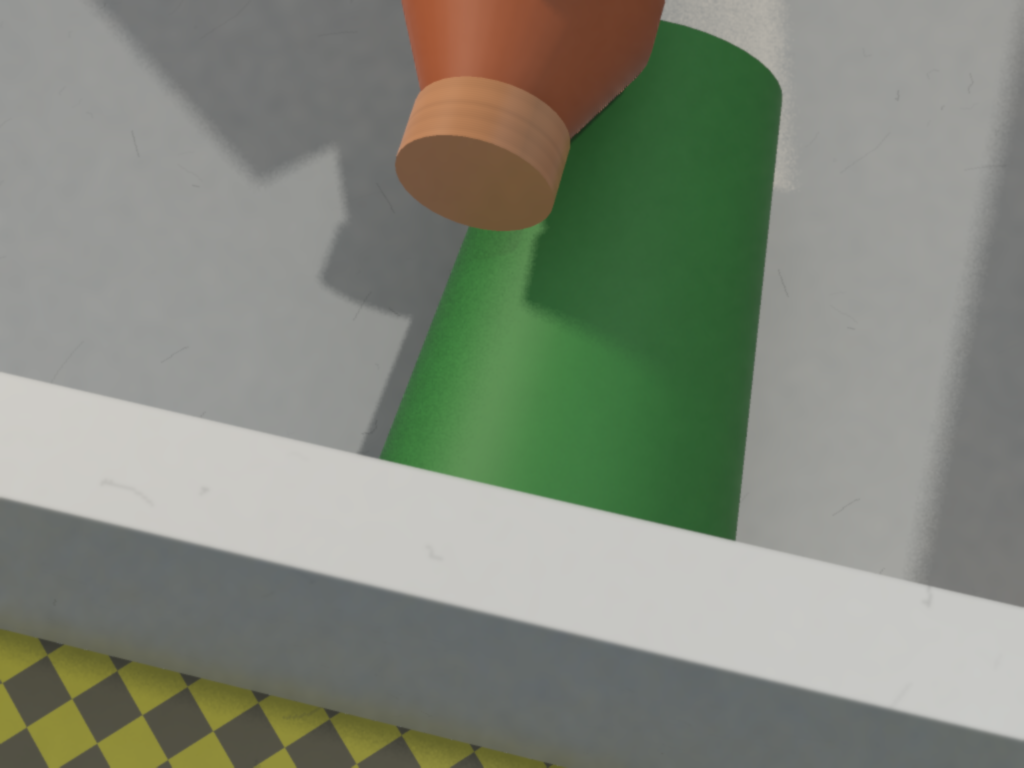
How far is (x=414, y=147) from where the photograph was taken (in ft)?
1.122

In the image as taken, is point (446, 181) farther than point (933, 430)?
No

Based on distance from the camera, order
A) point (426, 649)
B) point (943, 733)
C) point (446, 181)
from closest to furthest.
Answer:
point (943, 733) → point (426, 649) → point (446, 181)

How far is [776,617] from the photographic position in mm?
204

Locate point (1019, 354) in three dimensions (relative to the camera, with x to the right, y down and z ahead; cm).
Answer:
(11.6, -0.7, 43.5)

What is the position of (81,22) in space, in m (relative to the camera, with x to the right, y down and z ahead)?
(-0.106, -0.089, 0.467)

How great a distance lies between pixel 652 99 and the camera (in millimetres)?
382

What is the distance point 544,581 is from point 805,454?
0.763 ft

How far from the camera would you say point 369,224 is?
0.450m

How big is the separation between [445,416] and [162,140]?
5.22 inches

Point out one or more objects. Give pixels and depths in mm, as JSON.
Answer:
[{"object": "cup", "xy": [617, 308], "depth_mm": 366}]

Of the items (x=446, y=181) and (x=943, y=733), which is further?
(x=446, y=181)

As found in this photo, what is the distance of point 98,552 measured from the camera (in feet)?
0.788

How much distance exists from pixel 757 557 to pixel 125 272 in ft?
0.898

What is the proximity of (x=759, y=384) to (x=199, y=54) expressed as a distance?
158 mm

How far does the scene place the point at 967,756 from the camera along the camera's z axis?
0.225 metres

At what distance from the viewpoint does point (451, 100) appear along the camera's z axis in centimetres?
34.0

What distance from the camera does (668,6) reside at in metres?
0.461
